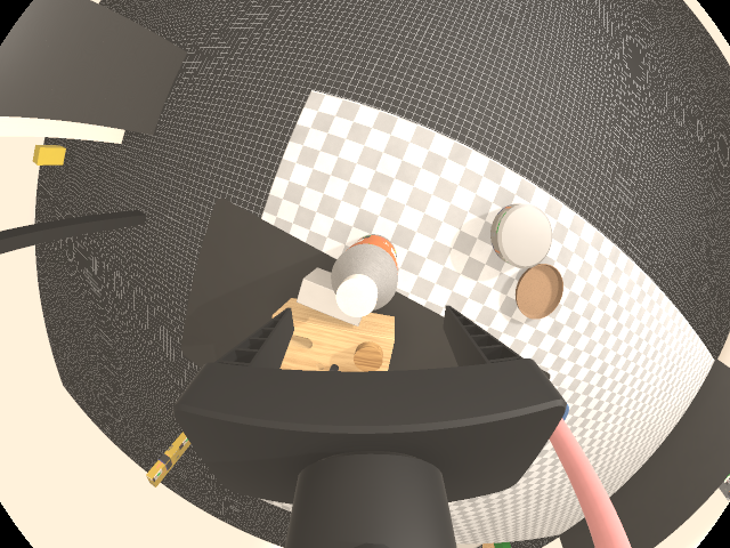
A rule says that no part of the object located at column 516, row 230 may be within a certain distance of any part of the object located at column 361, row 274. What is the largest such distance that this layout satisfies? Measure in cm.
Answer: roughly 13 centimetres
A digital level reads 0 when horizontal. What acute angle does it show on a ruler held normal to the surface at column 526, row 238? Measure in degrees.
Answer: roughly 90 degrees
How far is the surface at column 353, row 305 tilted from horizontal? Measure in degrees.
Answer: roughly 0 degrees
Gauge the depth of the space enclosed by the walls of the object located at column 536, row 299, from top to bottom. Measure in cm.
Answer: roughly 1 centimetre
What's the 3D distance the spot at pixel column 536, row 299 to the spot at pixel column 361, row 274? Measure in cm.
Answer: roughly 30 centimetres
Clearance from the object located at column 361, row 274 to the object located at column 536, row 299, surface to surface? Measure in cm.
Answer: roughly 18 centimetres
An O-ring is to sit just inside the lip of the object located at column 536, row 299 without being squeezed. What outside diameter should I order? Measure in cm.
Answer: roughly 8 centimetres
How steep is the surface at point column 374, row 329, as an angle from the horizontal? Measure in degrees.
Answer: roughly 90 degrees
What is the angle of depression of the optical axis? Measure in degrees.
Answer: roughly 75 degrees
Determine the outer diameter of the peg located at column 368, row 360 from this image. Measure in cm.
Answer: roughly 3 centimetres
